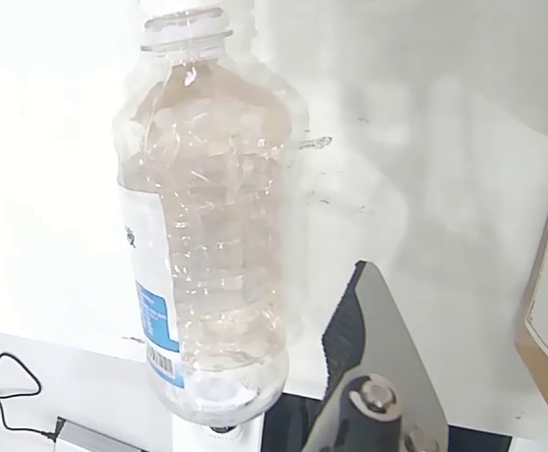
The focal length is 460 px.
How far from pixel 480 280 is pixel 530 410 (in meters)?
0.090

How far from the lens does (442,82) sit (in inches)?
7.90

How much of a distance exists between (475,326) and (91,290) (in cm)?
19.7

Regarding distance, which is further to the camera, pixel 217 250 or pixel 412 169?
pixel 412 169

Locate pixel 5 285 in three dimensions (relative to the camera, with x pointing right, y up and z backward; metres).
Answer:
(-0.162, -0.037, -0.248)

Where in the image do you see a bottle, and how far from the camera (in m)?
(208, 229), 0.167 m

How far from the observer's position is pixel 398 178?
21.8cm

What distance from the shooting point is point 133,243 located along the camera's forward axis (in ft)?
0.554

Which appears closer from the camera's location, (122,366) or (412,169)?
(412,169)

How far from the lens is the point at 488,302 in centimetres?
24.6

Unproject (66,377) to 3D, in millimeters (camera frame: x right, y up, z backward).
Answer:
(-550, -419, -1137)

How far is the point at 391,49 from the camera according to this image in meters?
0.195

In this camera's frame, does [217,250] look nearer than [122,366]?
Yes

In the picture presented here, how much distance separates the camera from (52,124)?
0.668 feet

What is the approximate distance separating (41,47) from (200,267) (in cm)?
12.4

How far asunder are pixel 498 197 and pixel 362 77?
0.253ft

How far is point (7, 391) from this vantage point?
3.807 feet

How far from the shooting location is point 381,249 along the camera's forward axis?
0.234 meters
